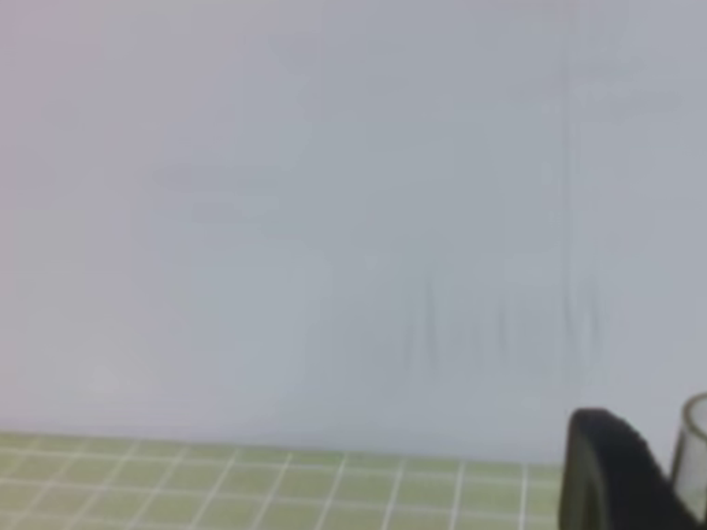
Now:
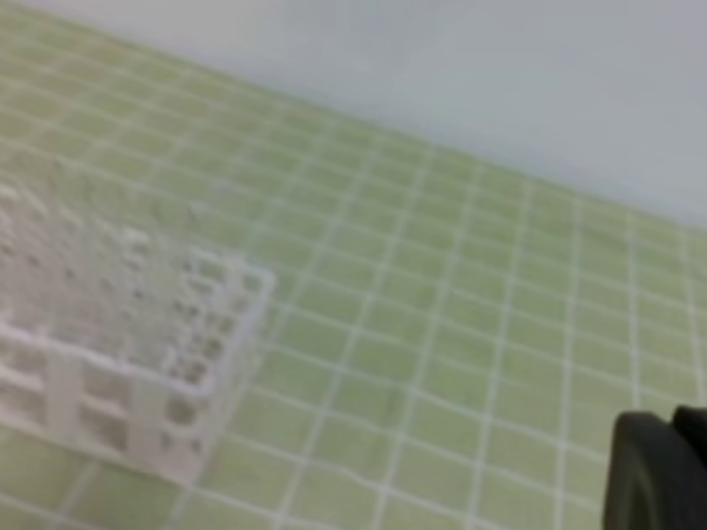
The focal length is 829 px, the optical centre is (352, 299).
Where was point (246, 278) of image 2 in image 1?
out of view
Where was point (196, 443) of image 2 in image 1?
out of view
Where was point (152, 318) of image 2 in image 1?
out of view
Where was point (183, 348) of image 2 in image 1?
out of view
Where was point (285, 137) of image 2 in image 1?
out of view
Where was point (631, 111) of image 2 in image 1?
out of view
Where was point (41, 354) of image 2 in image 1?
out of view
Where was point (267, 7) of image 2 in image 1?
[423, 381]
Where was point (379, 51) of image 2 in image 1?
[566, 392]
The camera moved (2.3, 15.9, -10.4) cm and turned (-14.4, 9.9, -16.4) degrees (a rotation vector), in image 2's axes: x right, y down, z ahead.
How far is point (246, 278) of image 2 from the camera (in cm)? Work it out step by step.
Match in image 1: out of view, so can't triangulate
Estimated depth ~ 44.8 cm
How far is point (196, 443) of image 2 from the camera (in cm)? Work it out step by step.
Match in image 1: out of view, so can't triangulate
Estimated depth ~ 41.6 cm
